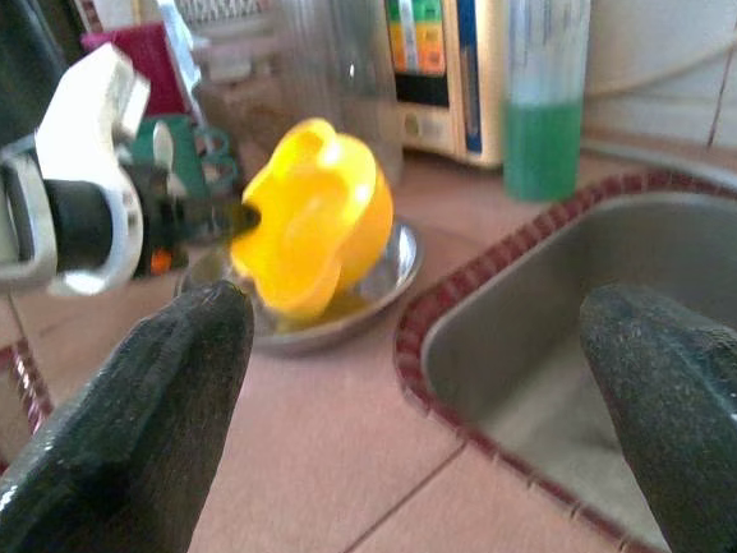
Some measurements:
Looking at this photo, what's the depth of pixel x=153, y=245? In millimetres, please. Answer in JSON.
=> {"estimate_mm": 256}
Looking at this photo, what's the depth of pixel x=669, y=110? In millimetres, please. Answer in JSON.
=> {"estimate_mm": 493}
Looking at this photo, what's the depth of pixel x=64, y=411? In millimetres, please. Answer in JSON.
=> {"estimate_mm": 61}
Looking at this photo, what's the depth of pixel x=709, y=349? In millimetres, please. Answer in JSON.
=> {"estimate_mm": 69}
Looking at this photo, what's the depth of pixel x=368, y=206? In millimetres, please. Answer in JSON.
=> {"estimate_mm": 296}
